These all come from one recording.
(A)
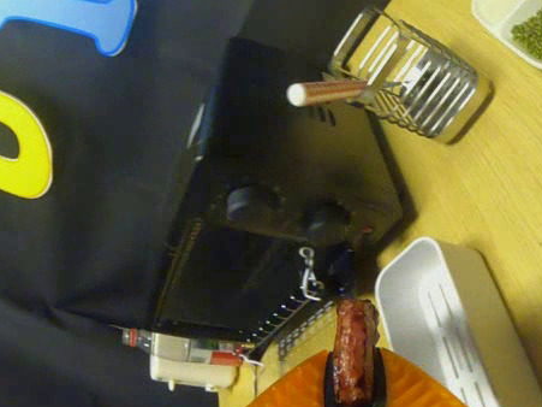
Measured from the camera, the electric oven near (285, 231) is 30.0 centimetres away.
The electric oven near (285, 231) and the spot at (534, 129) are 20.1 centimetres apart.
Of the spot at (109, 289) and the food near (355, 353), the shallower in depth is the food near (355, 353).
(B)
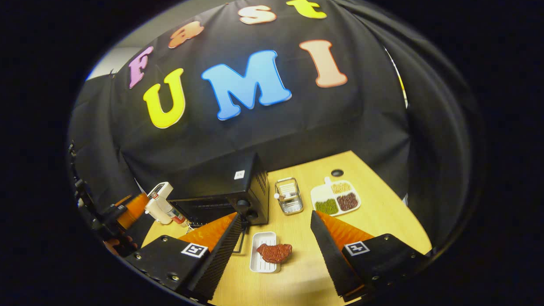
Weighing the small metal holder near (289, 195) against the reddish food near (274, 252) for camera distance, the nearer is the reddish food.
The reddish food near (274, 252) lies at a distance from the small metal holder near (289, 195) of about 24.9 centimetres.
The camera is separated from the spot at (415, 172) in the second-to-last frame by 31.7 centimetres.
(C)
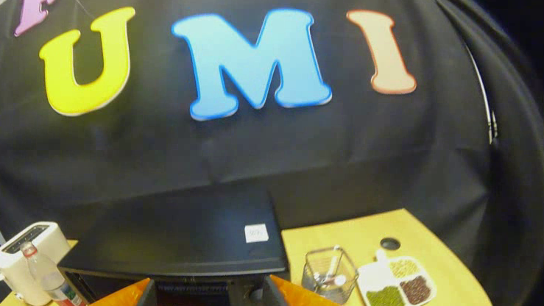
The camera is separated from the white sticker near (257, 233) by 31.1 centimetres.
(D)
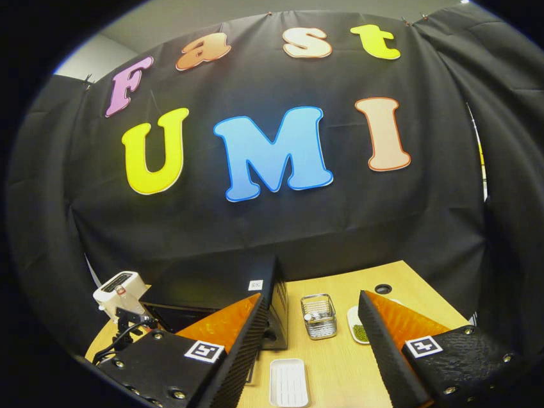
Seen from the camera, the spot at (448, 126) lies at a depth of 49.6 centimetres.
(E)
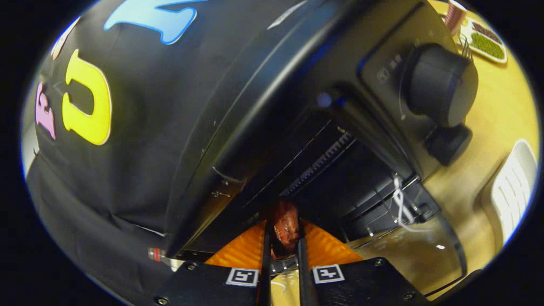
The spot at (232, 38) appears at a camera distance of 27.2 centimetres.
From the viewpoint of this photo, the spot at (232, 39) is 27.3 centimetres away.
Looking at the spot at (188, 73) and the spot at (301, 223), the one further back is the spot at (188, 73).
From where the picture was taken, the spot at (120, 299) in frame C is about 8.1 centimetres away.
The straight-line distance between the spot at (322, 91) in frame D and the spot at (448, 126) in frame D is 49.3 centimetres.
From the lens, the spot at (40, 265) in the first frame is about 78.5 centimetres away.
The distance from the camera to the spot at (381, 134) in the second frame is 55.0 centimetres.
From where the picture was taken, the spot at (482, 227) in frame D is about 46.4 centimetres away.
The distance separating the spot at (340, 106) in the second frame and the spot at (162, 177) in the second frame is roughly 105.4 centimetres.
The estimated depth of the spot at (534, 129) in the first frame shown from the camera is 20.0 centimetres.
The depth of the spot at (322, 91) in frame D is 57.4 centimetres.
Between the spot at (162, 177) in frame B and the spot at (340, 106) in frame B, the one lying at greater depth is the spot at (162, 177) in frame B.
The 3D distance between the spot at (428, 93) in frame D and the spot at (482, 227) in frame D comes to 63.9 centimetres.
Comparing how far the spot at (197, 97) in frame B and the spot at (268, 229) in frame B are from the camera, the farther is the spot at (197, 97) in frame B.
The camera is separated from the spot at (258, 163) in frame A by 26.7 centimetres.
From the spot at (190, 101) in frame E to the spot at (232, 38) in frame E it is 18.5 centimetres.
